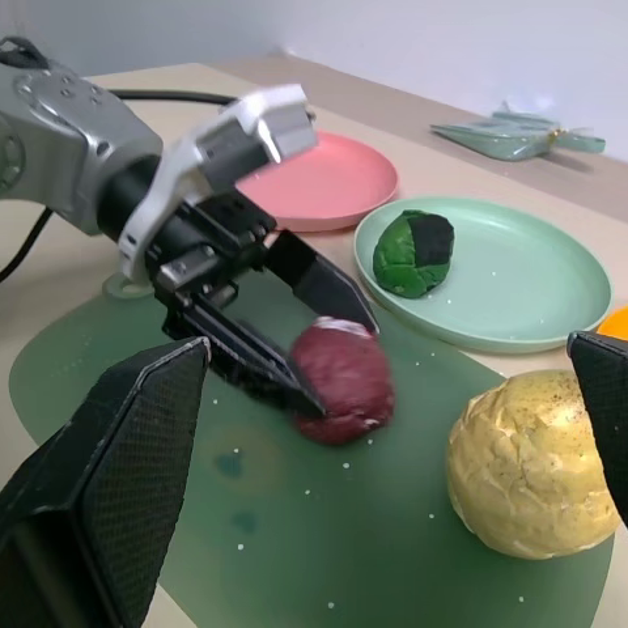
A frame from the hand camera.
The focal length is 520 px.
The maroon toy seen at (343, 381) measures 1.7 inches across.
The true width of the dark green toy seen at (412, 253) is 2.1 inches.
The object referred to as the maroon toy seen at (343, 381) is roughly 2.4 inches long.
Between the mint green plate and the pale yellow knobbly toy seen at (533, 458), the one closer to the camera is the pale yellow knobbly toy.
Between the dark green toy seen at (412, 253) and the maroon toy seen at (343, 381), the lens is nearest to the maroon toy.
